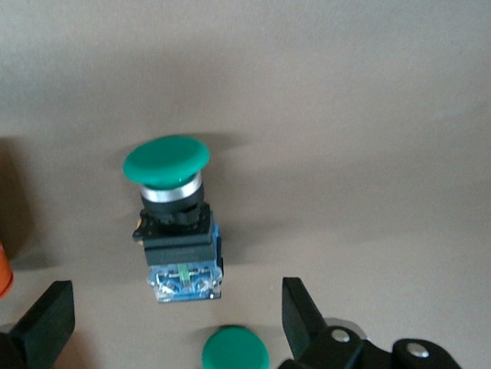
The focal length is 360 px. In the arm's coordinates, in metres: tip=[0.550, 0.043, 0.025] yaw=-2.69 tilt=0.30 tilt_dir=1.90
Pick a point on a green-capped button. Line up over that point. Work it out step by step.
Green-capped button: pixel (164, 163)
Going straight down, the gripper lands at: (181, 276)
Offset right in the image ≈ -0.005 m
Offset up in the image ≈ 0.058 m
Image right, in the arm's axes = (cos(yaw), sin(yaw)) = (cos(-2.69), sin(-2.69)) = (-0.900, -0.436)
Image up, in the arm's axes = (-sin(yaw), cos(yaw)) = (0.436, -0.900)
Move = offset right × image right + offset up × image up = -0.005 × (-0.900, -0.436) + 0.058 × (0.436, -0.900) = (0.030, -0.050) m
New position = tip + move = (0.550, 0.043) + (0.030, -0.050) = (0.580, -0.007) m
Distance to move = √(0.030² + (-0.050)²) = 0.058 m
Lined up to begin with (within 0.02 m)? 0.058 ≥ 0.02, so no
